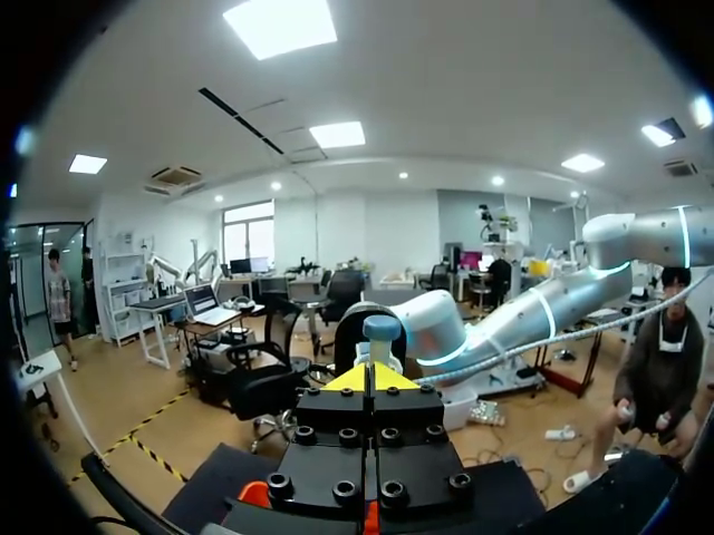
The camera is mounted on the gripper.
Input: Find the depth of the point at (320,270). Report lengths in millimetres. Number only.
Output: 4419
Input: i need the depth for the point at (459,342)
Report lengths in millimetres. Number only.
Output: 348
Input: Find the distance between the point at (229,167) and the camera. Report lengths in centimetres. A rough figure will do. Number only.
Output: 290
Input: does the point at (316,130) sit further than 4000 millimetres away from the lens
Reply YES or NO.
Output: NO
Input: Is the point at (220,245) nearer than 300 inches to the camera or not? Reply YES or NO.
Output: YES
